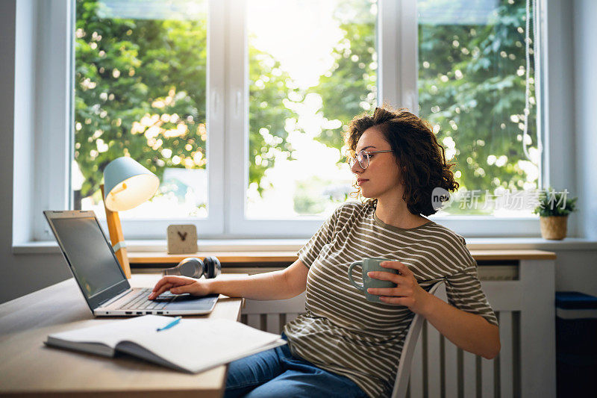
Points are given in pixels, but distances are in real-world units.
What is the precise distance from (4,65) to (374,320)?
6.08 ft

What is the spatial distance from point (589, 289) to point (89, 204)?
7.76ft

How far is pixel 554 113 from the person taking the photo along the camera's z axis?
81.9 inches

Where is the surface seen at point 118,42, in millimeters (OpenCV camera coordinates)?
(-883, -768, 2033)

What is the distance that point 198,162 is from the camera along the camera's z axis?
6.66 ft

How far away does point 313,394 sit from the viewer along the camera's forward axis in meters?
0.94

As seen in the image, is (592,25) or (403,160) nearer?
(403,160)

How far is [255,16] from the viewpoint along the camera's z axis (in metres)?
2.05

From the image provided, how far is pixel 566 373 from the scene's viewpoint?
176cm

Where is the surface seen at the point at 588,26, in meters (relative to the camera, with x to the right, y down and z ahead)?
(1.39, -0.83, 1.99)

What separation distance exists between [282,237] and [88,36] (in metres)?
1.37

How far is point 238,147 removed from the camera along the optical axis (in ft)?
6.59

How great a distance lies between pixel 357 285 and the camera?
954 mm

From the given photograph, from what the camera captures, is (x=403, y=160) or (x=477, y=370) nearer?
(x=403, y=160)

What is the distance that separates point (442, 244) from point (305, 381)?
0.49m

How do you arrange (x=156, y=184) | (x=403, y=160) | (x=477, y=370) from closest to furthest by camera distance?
(x=403, y=160) → (x=156, y=184) → (x=477, y=370)

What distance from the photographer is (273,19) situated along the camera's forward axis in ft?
6.73

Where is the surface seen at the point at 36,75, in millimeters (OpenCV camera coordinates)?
(-1238, -586, 1963)

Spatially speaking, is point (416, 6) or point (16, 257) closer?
point (16, 257)

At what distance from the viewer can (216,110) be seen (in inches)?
79.2

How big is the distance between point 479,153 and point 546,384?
109 centimetres

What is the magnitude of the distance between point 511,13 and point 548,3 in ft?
0.59

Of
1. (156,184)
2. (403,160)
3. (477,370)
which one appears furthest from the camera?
(477,370)
